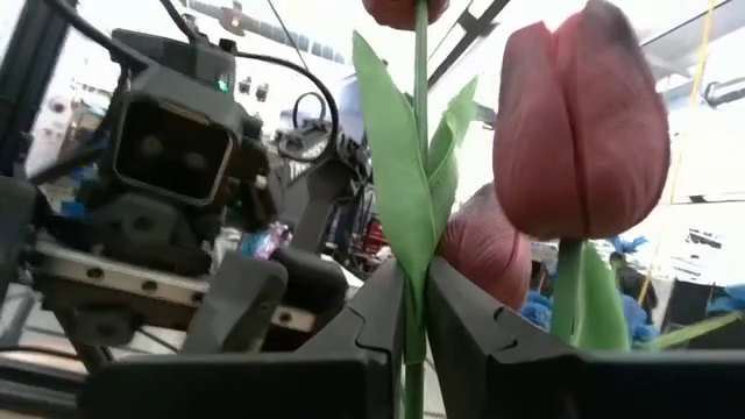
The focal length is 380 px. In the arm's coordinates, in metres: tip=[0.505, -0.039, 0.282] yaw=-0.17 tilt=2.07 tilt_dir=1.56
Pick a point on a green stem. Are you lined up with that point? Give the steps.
Green stem: at (417, 262)
Spot straight below the gripper: (415, 275)
Error right in the image ≈ -0.001 m
Error up in the image ≈ -0.011 m (measured parallel to the ground, though from here the point appears above the landing spot)
Image right, in the arm's axes = (cos(yaw), sin(yaw)) = (cos(-0.17), sin(-0.17)) = (0.986, -0.169)
Image up, in the arm's axes = (-sin(yaw), cos(yaw)) = (0.169, 0.986)
Move = error right × image right + error up × image up = -0.001 × (0.986, -0.169) + (-0.011) × (0.169, 0.986) = (-0.003, -0.011) m
Target = tip + move = (0.505, -0.039) + (-0.003, -0.011) = (0.502, -0.050) m
Distance to move = √((-0.003)² + (-0.011)²) = 0.011 m
Lined up (within 0.02 m)? 0.011 < 0.02, so yes
